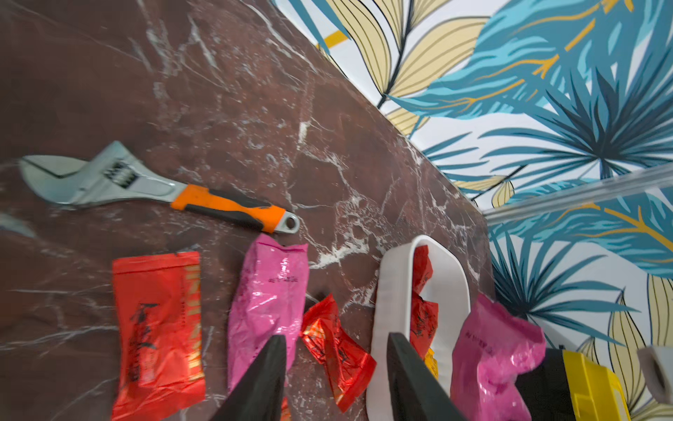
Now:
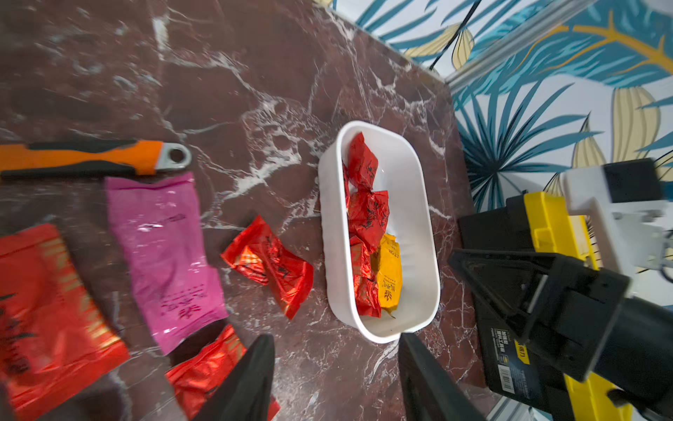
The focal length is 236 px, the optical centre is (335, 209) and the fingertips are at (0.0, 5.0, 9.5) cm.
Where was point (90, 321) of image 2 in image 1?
[193, 350]
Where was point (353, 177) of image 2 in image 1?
[414, 283]
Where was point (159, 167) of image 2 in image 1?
[277, 228]
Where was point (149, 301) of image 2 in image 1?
[241, 347]
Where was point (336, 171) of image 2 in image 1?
[406, 275]
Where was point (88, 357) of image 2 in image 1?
[177, 386]
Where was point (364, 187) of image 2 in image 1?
[415, 293]
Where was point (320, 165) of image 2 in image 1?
[384, 261]
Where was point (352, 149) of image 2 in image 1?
[415, 256]
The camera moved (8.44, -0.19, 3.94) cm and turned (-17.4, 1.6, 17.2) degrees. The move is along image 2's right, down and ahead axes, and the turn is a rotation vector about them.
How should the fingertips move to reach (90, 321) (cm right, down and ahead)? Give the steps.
Match in image 1: (193, 350)
Lens distortion: small
Without the rotation = (193, 350) rotated by (17.4, -1.6, -17.2) degrees = (237, 298)
Disparity in x = 237 - 90 = 147 px
Pixels from centre = 237 - 335 = -98 px
Depth = (focal length * move right - pixels from centre * move ahead) / disparity = (236 * 8.44 - (-98) * 3.94) / 147 = (1991.84 - (-386.12)) / 147 = 2377.96 / 147 = 16.2 cm
Right of the camera ~ -16.9 cm
Down from the camera ~ 7.3 cm
Offset = (right, down, depth) - fingertips = (-16.9, 7.3, 16.2) - (0.0, 5.0, 9.5) = (-16.9, 2.3, 6.7) cm
If I closed now, would that point be between the fingertips? no
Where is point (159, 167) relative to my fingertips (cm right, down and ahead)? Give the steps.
Match in image 1: (277, 228)
Lens distortion: small
Without the rotation = (277, 228) rotated by (17.4, -1.6, -17.2) degrees = (267, 174)
Disparity in x = 267 - 159 = 108 px
Pixels from centre = 267 - 335 = -68 px
Depth = (focal length * move right - pixels from centre * move ahead) / disparity = (236 * 8.44 - (-68) * 3.94) / 108 = (1991.84 - (-267.92)) / 108 = 2259.76 / 108 = 20.9 cm
Right of the camera ~ -15.7 cm
Down from the camera ~ -3.5 cm
Offset = (right, down, depth) - fingertips = (-15.7, -3.5, 20.9) - (0.0, 5.0, 9.5) = (-15.7, -8.5, 11.4) cm
If I closed now, would that point be between the fingertips? no
